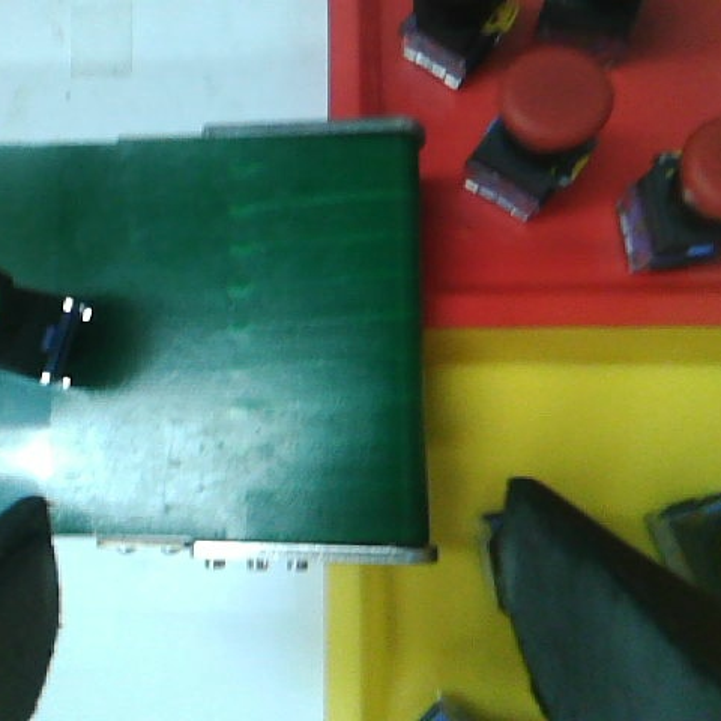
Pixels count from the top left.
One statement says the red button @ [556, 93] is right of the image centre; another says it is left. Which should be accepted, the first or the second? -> The first
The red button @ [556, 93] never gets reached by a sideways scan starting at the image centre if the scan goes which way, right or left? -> Left
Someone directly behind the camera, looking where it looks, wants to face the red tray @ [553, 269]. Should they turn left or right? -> Right
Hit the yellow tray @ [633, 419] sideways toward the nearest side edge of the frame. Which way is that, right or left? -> Right
